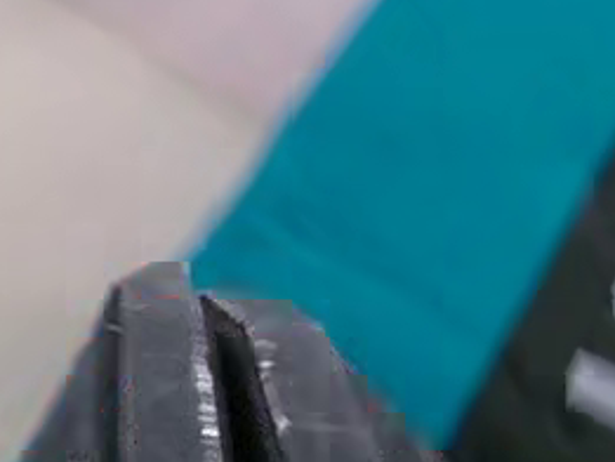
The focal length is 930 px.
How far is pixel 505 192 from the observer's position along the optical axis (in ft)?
0.471

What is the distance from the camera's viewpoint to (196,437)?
68 mm

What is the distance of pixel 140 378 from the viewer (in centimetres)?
7.2

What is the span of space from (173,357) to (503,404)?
6.5cm

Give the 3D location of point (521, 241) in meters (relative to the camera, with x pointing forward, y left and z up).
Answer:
(0.139, -0.029, -0.002)

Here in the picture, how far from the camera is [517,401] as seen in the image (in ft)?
0.418

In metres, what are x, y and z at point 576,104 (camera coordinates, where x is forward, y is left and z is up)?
(0.151, -0.040, 0.019)

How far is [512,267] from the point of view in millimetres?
137

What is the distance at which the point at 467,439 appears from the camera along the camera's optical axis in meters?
0.126

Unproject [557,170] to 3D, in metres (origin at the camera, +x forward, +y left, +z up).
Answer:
(0.145, -0.035, 0.009)

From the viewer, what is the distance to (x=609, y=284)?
13.6 cm

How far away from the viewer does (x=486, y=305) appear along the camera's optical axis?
135 millimetres

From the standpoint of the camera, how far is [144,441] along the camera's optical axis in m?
0.066
